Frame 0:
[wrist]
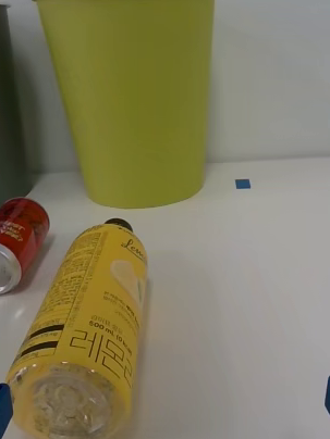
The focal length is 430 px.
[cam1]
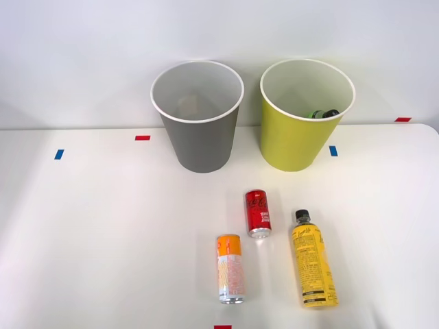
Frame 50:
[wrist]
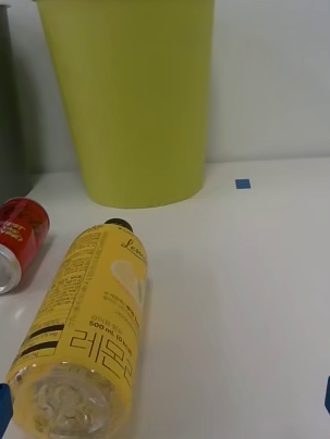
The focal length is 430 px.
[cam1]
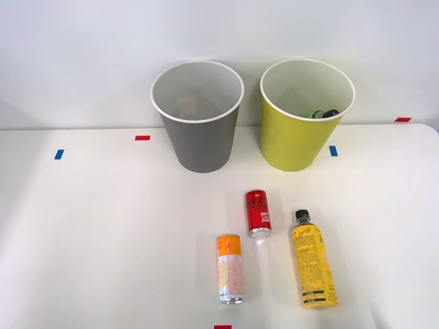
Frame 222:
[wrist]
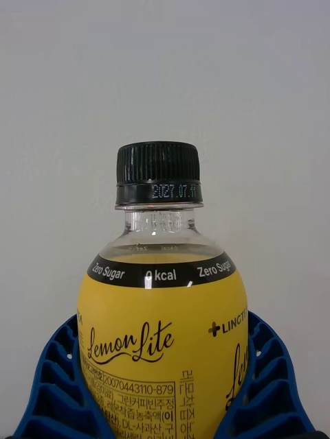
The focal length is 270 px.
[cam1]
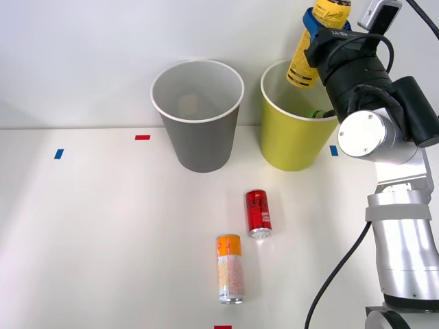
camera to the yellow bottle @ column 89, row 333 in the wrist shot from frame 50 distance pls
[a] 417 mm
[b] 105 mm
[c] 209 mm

c

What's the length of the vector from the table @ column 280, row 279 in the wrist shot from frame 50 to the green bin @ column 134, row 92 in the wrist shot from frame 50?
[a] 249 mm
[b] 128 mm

a

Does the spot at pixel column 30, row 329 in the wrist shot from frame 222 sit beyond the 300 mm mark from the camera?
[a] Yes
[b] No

b

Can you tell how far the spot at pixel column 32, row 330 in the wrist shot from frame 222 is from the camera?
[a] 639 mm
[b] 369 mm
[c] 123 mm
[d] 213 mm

d

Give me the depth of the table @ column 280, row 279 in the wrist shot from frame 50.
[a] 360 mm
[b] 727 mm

a

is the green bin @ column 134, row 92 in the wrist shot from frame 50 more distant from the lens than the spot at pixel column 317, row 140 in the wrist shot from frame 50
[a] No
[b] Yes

a

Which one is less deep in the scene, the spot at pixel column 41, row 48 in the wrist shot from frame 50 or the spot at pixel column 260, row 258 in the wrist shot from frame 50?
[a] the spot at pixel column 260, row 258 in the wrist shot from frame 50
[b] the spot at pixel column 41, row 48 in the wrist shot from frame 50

a

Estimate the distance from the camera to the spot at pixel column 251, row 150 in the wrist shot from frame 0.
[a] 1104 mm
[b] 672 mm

b

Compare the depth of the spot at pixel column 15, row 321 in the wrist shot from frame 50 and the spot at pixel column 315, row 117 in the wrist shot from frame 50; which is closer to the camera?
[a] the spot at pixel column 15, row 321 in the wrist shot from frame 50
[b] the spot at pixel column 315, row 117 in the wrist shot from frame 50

a

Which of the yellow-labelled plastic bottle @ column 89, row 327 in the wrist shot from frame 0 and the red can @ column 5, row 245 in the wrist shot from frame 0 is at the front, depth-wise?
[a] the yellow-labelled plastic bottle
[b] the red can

a

